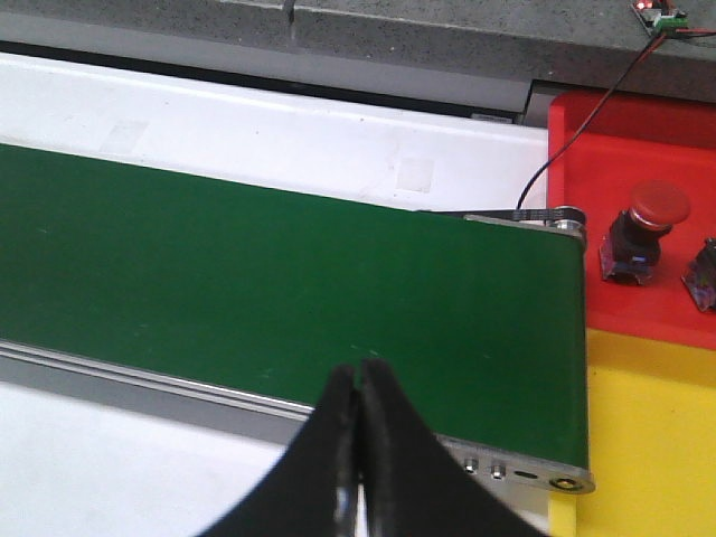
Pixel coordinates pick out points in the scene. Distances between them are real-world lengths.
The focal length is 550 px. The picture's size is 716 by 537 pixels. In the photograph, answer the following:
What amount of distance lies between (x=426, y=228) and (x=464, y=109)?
0.232 meters

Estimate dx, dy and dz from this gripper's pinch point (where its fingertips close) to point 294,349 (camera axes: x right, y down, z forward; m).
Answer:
(-0.037, 0.021, 0.195)

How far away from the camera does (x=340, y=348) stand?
31.1 centimetres

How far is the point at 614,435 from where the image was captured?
349 millimetres

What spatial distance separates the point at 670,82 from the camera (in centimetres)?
45.8

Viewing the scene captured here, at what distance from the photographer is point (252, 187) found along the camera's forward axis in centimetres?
38.5

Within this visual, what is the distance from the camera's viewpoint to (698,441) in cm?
34.6

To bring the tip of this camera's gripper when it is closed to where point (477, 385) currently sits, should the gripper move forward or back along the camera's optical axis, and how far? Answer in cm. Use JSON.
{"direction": "forward", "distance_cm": 18.1}

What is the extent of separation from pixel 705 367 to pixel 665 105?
0.242 metres

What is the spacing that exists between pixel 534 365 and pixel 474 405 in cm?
4.2

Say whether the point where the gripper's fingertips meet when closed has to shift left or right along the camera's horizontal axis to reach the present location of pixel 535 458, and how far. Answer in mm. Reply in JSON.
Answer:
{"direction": "right", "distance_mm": 86}

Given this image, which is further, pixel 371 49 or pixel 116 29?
pixel 116 29

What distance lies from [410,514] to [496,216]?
33.7cm

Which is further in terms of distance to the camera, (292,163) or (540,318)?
(292,163)

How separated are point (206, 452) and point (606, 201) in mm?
373

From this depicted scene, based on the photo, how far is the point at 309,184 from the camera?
19.22 inches

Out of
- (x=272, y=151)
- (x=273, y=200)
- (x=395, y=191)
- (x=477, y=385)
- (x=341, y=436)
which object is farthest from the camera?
(x=272, y=151)

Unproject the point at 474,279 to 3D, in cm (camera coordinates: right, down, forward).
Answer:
(7.4, 1.4, 33.8)

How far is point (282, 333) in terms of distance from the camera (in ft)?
1.040

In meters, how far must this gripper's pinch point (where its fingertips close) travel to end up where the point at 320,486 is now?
0.046

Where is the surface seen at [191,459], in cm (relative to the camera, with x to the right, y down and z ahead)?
(-10.1, 12.6, 34.4)

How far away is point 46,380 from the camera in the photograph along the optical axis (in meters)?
0.372

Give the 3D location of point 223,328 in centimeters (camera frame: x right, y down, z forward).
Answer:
(-7.6, 4.2, 32.0)

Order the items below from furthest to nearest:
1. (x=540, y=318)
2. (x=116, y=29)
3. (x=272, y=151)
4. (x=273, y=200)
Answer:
(x=116, y=29) → (x=272, y=151) → (x=273, y=200) → (x=540, y=318)

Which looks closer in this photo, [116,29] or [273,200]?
[273,200]

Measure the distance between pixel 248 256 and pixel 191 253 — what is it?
3.7 cm

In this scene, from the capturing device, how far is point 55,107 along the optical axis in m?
0.554
